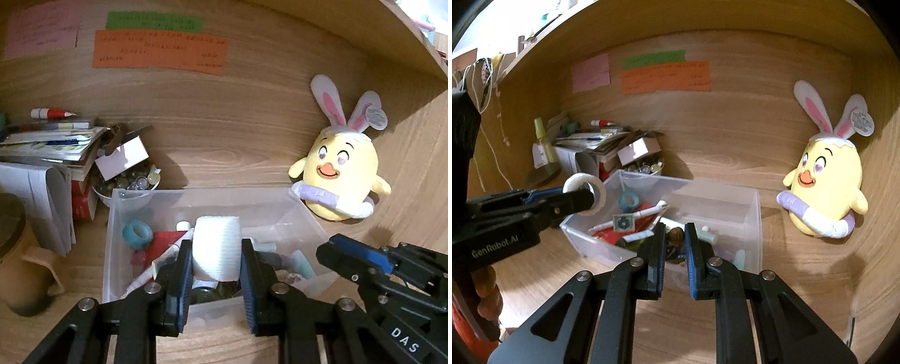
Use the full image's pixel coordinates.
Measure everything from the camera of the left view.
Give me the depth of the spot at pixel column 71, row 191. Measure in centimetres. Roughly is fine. 24
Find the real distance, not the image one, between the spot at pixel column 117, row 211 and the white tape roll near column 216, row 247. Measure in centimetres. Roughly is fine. 18
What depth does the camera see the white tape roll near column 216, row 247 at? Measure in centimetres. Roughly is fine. 11
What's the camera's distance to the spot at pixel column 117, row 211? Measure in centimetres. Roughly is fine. 24
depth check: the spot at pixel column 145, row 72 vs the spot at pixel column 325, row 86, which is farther spot at pixel column 325, row 86
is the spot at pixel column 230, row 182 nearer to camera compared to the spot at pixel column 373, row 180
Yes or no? No.
